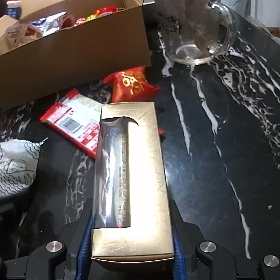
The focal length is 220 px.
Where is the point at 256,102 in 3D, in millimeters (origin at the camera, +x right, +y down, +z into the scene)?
(127, -41, 210)

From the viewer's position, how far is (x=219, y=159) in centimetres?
17.3

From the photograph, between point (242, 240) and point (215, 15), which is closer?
point (242, 240)

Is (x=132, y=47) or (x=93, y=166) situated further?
(x=132, y=47)

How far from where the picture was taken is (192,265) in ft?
0.220

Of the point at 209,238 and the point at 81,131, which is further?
the point at 81,131

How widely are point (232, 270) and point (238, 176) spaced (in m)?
0.111

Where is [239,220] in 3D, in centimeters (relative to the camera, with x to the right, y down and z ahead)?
(7.3, 5.7, 13.6)

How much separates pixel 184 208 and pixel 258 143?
93mm

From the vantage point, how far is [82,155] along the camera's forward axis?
201 millimetres

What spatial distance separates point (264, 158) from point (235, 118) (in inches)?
2.09

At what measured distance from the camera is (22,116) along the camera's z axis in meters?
0.267

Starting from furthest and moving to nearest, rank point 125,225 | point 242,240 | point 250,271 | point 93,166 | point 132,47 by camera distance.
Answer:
point 132,47 > point 93,166 > point 242,240 > point 125,225 > point 250,271

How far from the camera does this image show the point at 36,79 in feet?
0.849

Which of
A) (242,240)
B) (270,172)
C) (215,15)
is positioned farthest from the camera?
(215,15)

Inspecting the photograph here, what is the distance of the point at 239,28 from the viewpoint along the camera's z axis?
0.345 meters

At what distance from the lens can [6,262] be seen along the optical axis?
0.206ft

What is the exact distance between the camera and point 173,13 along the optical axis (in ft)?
0.709

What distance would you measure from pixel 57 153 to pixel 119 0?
37.1 centimetres

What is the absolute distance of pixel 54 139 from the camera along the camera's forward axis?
0.223 meters

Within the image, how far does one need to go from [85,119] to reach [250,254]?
0.192 metres

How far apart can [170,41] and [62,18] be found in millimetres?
234

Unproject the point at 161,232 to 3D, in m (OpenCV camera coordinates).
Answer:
(0.009, 0.039, 0.086)
